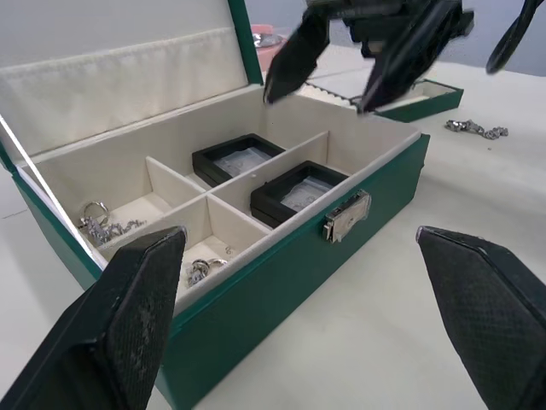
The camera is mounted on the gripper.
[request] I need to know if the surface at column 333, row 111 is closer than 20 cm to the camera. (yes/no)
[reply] No
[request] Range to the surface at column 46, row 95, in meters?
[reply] 0.233 m
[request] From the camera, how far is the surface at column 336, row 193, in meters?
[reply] 0.178 m
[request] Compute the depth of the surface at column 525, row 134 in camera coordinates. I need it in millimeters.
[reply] 371 mm
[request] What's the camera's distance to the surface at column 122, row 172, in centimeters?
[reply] 25.7 cm
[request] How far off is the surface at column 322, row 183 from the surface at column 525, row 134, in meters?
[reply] 0.265 m
